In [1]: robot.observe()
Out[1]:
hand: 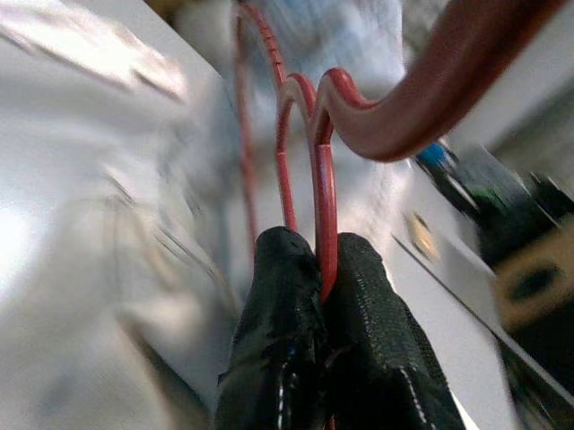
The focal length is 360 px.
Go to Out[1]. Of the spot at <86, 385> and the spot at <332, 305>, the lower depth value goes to the spot at <332, 305>.
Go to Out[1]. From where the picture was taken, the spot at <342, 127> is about 6.5 centimeters away.
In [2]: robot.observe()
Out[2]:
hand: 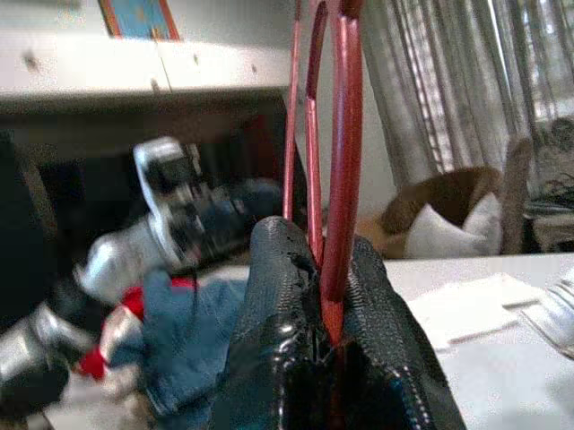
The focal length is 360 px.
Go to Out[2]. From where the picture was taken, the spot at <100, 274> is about 39.2 centimeters away.
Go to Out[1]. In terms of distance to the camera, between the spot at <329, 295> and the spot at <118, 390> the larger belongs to the spot at <118, 390>.
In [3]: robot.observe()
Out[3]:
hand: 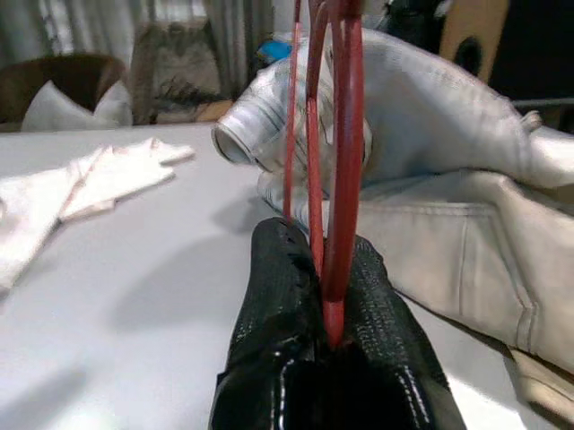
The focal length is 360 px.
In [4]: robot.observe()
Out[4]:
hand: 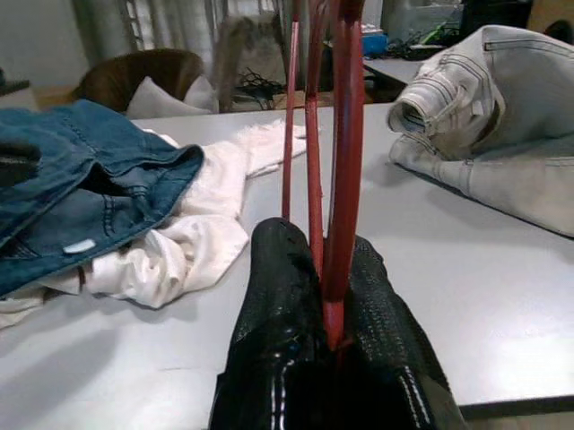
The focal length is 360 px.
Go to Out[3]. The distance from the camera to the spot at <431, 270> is 26.8 centimeters.
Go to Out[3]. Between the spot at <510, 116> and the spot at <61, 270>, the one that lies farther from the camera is the spot at <61, 270>.
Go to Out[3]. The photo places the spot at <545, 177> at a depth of 24.6 centimeters.
